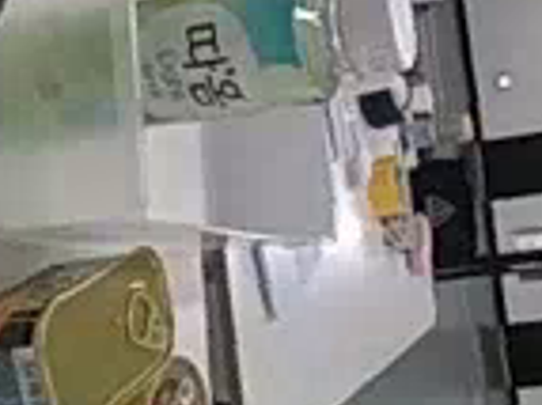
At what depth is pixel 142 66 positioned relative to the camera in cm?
32.1

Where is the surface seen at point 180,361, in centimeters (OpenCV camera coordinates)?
(-4.8, 8.4, 45.6)

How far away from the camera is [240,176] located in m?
0.58

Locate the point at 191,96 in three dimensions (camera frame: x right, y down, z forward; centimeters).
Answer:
(-3.0, -4.2, 31.9)

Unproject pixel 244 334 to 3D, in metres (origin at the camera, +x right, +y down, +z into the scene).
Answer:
(-0.026, 0.137, 0.884)

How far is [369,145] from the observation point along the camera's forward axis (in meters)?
1.53

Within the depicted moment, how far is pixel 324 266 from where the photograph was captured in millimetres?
1177

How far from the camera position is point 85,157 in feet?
1.01

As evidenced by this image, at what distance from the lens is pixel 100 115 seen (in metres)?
0.30

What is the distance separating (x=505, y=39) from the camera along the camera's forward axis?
26.352 ft

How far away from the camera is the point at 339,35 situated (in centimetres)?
30.0

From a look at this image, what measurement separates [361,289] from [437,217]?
0.59 metres

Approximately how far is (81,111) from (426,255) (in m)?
1.55

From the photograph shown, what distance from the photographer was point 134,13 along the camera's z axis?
303 mm

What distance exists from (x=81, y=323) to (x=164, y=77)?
104 mm
